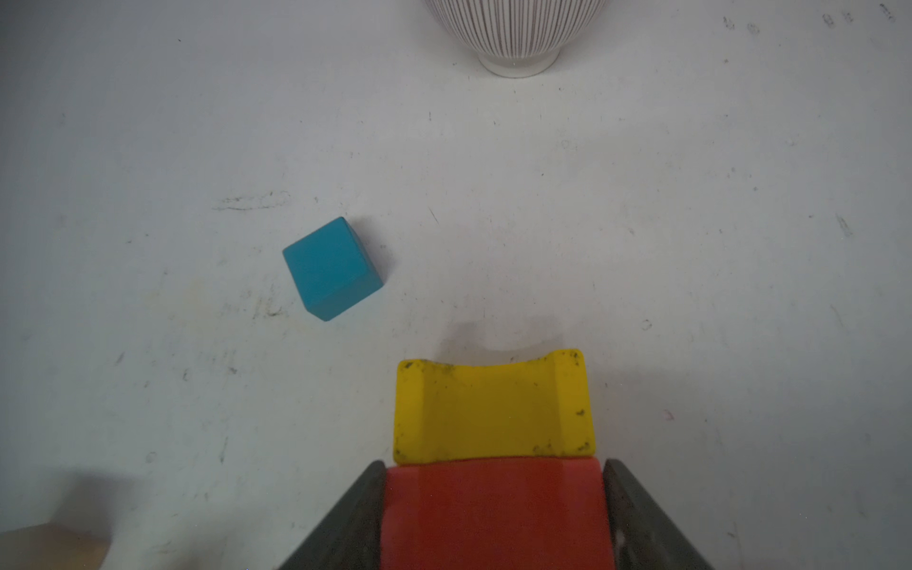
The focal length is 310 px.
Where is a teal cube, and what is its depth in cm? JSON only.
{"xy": [333, 269], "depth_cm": 12.8}
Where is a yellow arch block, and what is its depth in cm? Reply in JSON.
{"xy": [493, 410], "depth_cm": 9.9}
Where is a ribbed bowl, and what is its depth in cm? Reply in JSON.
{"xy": [518, 34], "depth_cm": 13.1}
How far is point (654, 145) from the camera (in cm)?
15.5
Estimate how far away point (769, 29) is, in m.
0.175
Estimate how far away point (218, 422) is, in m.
0.127
